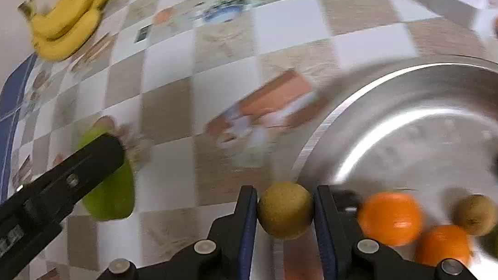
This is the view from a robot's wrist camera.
**The green apple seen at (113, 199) is the destination. Which way should the kiwi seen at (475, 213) be pushed: left or right?**
left

**From the camera's view, does the brown-yellow round fruit seen at (284, 205) sit to the right or to the left of the green apple?**
right

**Is the brown-yellow round fruit seen at (284, 205) more than 1.3 cm wide from edge to edge?**
yes

